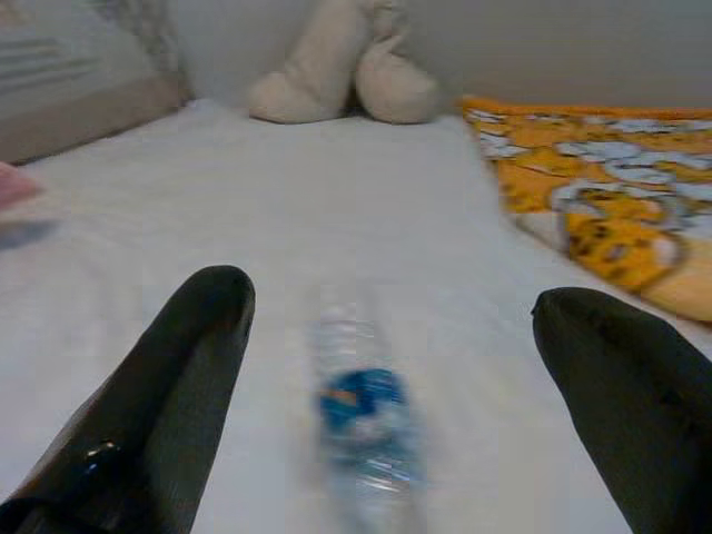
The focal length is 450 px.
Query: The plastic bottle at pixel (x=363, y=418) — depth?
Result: 249 millimetres
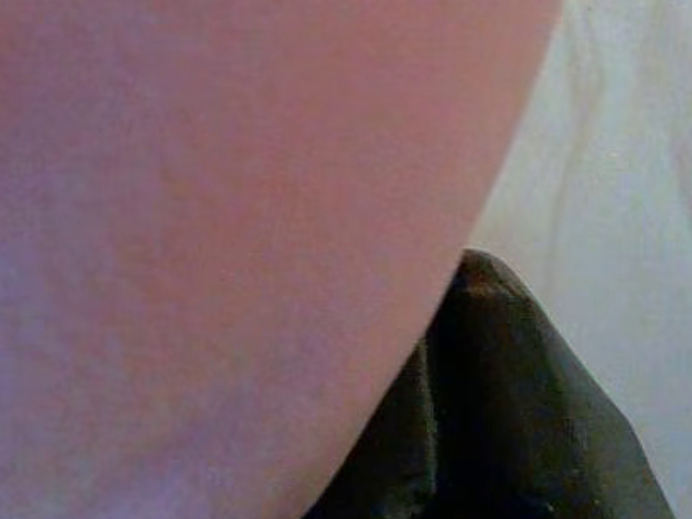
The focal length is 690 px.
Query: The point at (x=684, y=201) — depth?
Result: 193 millimetres
